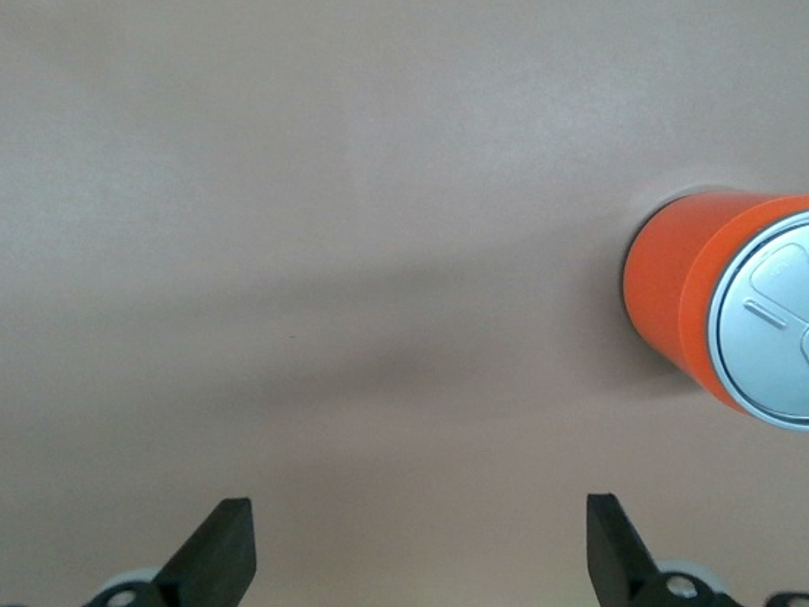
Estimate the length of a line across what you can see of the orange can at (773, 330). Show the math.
Physical size ≈ 17.0 cm
Edges: (773, 195), (773, 423)
Size in pixels = 423 − 195 = 228 px
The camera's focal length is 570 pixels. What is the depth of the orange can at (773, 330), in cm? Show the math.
Distance from the camera = focal length × physical size / size in pixels = 570 × 17.0 / 228 = 42.5 cm
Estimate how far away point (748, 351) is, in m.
0.408
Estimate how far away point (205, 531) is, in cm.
16.6
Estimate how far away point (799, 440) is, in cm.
63.5
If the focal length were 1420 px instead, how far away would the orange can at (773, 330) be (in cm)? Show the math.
Distance from the camera = focal length × physical size / size in pixels = 1420 × 17.0 / 228 = 105.9 cm
